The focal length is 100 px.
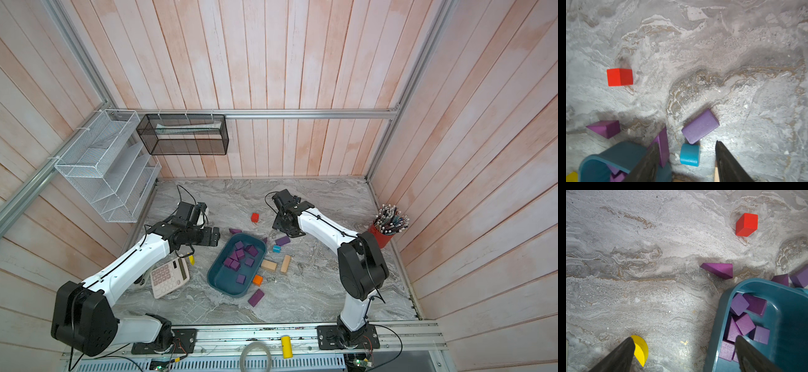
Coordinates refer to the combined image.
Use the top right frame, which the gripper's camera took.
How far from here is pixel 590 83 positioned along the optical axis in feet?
0.808

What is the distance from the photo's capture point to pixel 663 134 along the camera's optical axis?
18.9 cm

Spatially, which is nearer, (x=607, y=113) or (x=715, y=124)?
(x=715, y=124)

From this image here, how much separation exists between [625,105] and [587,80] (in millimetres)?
121

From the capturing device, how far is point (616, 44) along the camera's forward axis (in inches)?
8.46

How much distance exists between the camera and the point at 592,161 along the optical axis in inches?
7.64

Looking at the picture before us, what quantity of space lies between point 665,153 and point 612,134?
122 millimetres

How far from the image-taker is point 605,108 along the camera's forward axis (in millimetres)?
241

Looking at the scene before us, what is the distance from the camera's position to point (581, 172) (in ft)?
0.606

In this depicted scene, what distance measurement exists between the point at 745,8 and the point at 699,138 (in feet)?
0.660

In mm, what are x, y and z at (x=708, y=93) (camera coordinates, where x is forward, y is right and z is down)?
(176, 36, 3)

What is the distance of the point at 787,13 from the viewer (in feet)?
0.446

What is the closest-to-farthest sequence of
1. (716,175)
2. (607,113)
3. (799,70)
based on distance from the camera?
1. (799,70)
2. (716,175)
3. (607,113)

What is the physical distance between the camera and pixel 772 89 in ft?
0.494

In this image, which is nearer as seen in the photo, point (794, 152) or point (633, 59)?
point (794, 152)

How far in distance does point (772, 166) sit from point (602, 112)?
1.162 feet

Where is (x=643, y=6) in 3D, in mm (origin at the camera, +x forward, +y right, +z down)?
(190, -82, -148)

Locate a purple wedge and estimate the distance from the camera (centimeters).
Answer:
(604, 128), 20.7 centimeters
